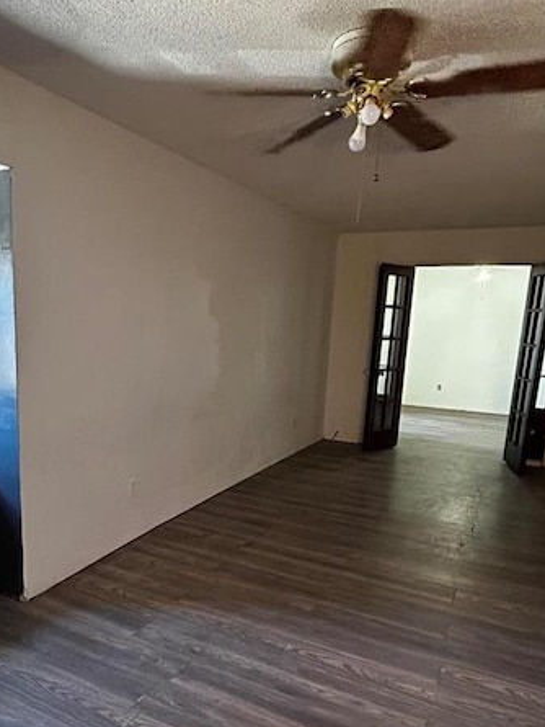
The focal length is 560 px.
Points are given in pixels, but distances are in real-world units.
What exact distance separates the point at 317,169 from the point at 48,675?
131 inches

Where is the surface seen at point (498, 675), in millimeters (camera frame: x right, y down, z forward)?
(940, 1327, 2287)

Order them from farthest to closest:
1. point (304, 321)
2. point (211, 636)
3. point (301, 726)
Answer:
1. point (304, 321)
2. point (211, 636)
3. point (301, 726)

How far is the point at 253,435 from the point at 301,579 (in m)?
2.05

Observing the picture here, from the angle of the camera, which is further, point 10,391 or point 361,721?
point 10,391

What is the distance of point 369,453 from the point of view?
20.3 feet

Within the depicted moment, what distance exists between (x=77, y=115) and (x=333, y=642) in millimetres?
2811

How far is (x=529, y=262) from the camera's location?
5.93 m

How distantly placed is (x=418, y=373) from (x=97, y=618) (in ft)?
25.4

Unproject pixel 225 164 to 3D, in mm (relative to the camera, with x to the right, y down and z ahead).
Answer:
(-337, -1266, 3836)

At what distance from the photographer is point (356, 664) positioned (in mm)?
2298

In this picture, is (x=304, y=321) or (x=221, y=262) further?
(x=304, y=321)

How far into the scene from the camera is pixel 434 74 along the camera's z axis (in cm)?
241

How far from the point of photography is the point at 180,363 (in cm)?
377

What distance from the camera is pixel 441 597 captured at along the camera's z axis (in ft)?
9.66

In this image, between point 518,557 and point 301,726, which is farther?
point 518,557

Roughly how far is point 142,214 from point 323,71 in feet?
4.35

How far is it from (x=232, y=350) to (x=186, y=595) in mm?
2160

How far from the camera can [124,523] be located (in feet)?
10.9

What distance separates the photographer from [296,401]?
5.88m

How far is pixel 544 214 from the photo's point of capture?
5.30 m

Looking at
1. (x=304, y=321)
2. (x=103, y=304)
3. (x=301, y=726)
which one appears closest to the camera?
(x=301, y=726)

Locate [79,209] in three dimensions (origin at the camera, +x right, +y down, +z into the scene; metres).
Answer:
(-1.00, -0.75, 2.85)
